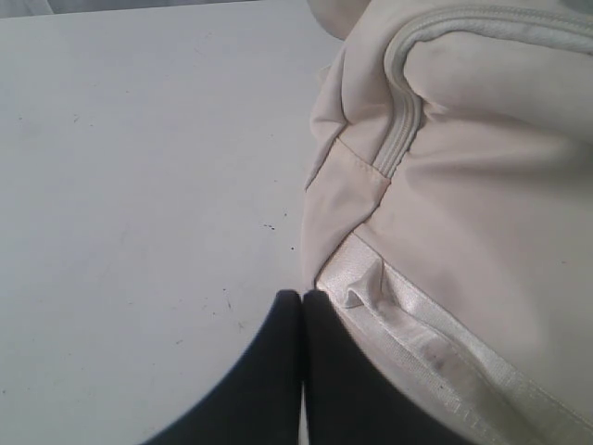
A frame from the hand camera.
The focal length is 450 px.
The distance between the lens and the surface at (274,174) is 38.0 centimetres.
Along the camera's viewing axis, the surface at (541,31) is 14.5 centimetres out.
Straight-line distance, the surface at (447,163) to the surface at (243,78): 32.7 centimetres.
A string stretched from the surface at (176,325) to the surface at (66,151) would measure 23.7 centimetres.
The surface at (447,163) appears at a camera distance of 23.3 centimetres.
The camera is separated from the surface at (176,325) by 27.8 centimetres.
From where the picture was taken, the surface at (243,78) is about 50.6 centimetres away.
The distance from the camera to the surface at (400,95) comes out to 23.4 centimetres.
